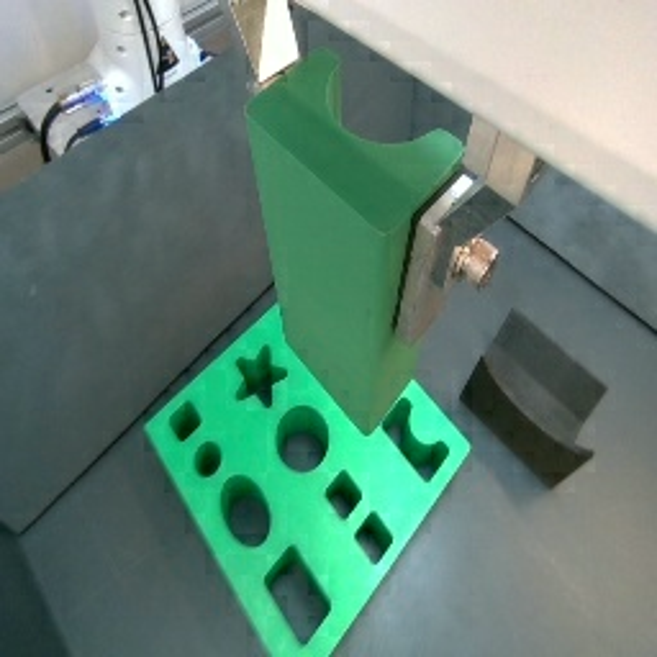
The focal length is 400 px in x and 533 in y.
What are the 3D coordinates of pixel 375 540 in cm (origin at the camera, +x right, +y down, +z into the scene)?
(5.4, 15.3, 39.2)

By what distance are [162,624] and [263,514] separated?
113 mm

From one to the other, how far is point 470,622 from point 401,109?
0.493 meters

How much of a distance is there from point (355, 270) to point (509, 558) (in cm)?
37.5

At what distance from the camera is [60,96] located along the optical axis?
2.039 ft

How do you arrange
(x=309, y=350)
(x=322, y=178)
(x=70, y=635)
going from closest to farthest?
(x=322, y=178), (x=309, y=350), (x=70, y=635)

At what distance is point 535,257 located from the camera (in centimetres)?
56.4

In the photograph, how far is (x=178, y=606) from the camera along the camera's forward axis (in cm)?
36.6

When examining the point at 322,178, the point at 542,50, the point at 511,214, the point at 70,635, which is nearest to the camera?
the point at 542,50

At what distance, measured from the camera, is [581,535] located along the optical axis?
1.334 ft

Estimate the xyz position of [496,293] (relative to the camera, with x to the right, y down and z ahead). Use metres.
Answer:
(0.235, -0.038, 0.535)

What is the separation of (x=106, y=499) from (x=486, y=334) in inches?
17.93

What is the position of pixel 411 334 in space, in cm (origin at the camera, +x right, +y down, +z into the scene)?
(3.0, 0.1, 13.1)

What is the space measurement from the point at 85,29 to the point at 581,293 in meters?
0.858

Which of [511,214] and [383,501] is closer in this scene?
[383,501]

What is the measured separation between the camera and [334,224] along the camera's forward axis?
114mm

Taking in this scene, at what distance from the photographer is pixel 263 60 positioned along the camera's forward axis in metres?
0.130

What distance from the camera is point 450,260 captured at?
105 millimetres

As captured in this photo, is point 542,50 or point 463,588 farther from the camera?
point 463,588

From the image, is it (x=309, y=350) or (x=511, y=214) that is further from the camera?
(x=511, y=214)

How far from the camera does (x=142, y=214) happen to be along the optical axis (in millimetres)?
349

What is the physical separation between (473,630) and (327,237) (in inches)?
14.30

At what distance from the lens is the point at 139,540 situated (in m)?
0.390
